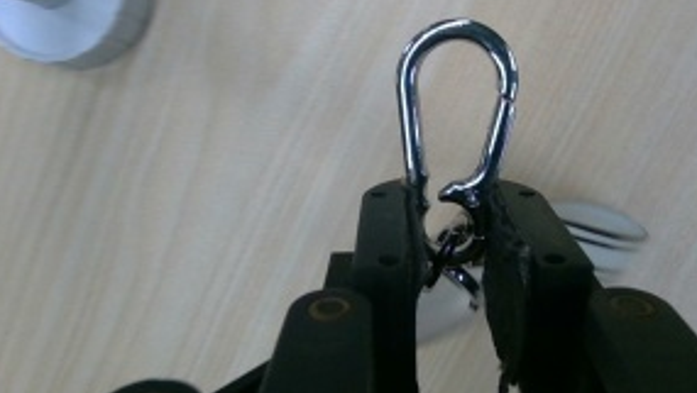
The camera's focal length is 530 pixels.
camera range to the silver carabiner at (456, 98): 18 centimeters
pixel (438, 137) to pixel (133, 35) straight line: 12 centimeters
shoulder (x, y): shoulder not visible
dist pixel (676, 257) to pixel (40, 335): 25 centimeters
